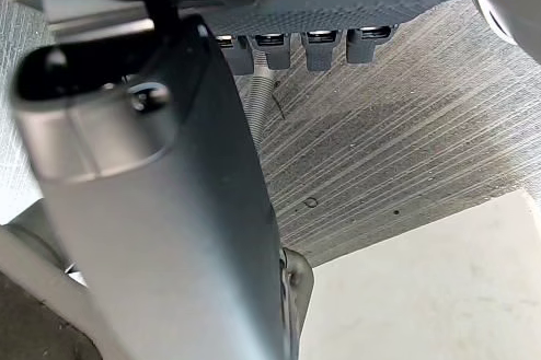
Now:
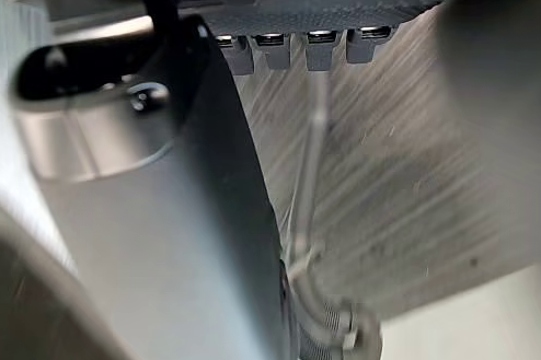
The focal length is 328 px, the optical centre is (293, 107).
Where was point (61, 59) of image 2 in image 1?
on the gripper
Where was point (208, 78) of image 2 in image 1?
on the gripper
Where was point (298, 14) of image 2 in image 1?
on the gripper
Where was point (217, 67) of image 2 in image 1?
on the gripper
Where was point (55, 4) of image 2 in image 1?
on the gripper
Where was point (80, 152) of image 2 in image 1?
on the gripper
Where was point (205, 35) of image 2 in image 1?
on the gripper
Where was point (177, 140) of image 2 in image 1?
on the gripper
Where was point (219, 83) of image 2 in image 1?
on the gripper
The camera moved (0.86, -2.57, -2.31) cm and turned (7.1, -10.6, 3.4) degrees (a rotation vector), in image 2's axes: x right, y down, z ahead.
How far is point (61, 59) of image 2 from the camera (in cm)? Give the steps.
Same point in image 1: it moves with the camera, so can't triangulate
Estimated depth ≈ 5.2 cm
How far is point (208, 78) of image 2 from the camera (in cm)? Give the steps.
Same point in image 1: it moves with the camera, so can't triangulate
Estimated depth ≈ 6.1 cm
